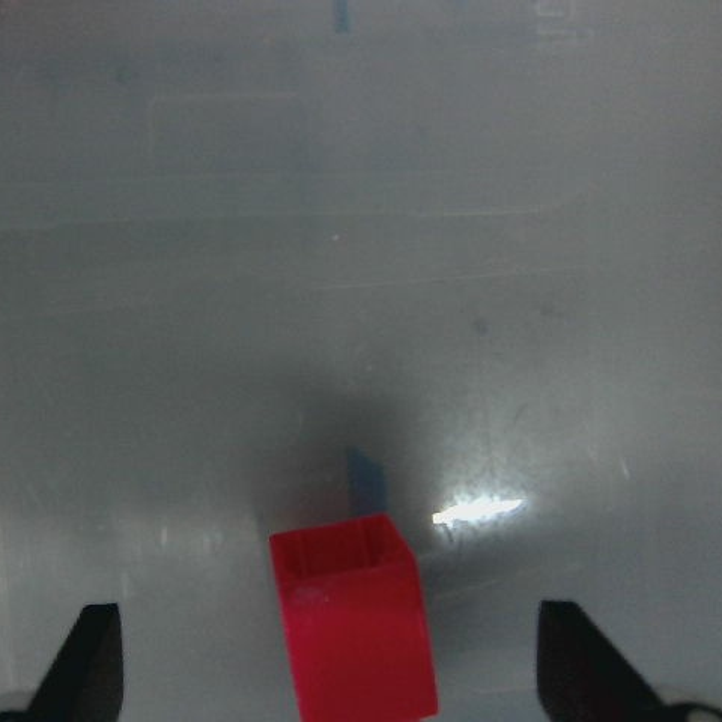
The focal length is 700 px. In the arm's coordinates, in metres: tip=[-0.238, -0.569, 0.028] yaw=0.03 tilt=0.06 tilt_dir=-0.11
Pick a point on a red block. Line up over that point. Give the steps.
Red block: at (354, 630)
Where the gripper would land: (332, 613)
Gap right in the image ~ 0.004 m
Gap up in the image ~ 0.000 m
Image right, in the arm's axes = (cos(yaw), sin(yaw)) = (cos(0.03), sin(0.03)) = (1.000, 0.030)
Image up, in the arm's axes = (-sin(yaw), cos(yaw)) = (-0.030, 1.000)
Move = gap right * image right + gap up * image up = 0.004 * (1.000, 0.030) + 0.000 * (-0.030, 1.000) = (0.004, 0.000) m
Target = tip + move = (-0.238, -0.569) + (0.004, 0.000) = (-0.234, -0.569) m
Distance to move = sqrt(0.004**2 + 0.000**2) = 0.004 m
Lined up before moving (within 0.02 m)? 0.004 < 0.02, so yes
